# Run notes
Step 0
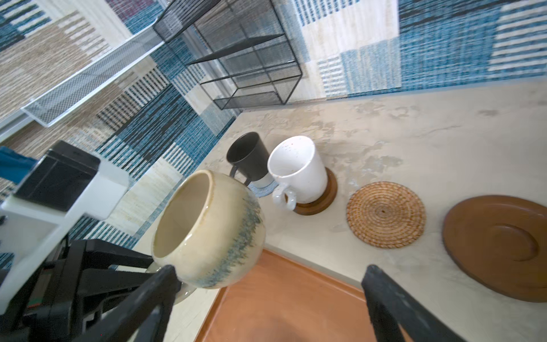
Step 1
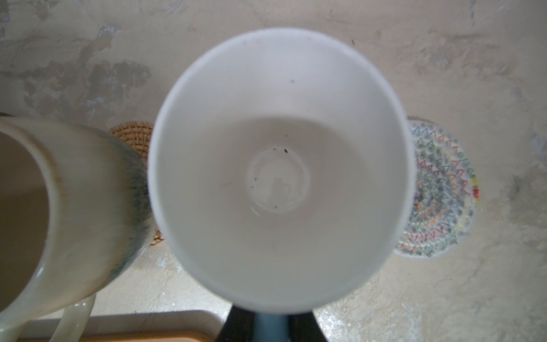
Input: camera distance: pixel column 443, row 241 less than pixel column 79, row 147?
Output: no
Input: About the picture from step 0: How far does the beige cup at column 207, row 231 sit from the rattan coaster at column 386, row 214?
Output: Somewhere around 272 mm.
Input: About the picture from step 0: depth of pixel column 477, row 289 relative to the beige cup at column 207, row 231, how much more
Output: About 61 mm further away.
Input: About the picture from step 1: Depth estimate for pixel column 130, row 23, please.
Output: Somewhere near 190 mm.
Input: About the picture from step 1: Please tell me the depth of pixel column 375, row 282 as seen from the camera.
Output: It's 162 mm away.
